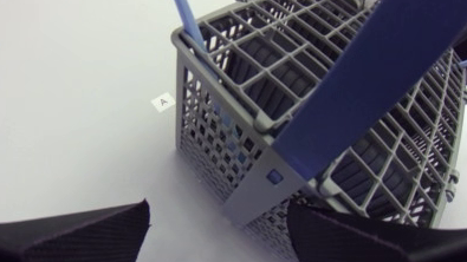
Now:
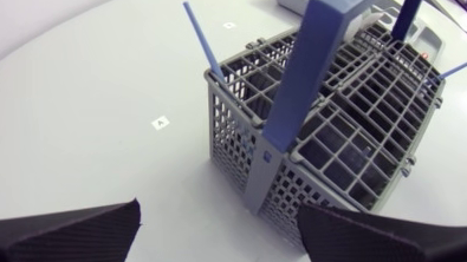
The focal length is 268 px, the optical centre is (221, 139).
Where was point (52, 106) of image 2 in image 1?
[18, 75]
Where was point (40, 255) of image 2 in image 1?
on the gripper
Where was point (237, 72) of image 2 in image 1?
moved
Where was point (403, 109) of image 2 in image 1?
moved
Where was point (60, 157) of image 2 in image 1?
[27, 146]
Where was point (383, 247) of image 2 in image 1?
on the gripper
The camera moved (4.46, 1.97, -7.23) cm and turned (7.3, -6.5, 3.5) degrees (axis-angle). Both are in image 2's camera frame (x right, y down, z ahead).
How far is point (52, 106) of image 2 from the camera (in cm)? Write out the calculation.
In image 1: (18, 75)
Lens distortion: too large to triangulate
Depth ~ 32.0 cm
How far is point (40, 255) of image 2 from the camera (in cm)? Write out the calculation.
In image 1: it moves with the camera, so can't triangulate
Depth ~ 4.6 cm
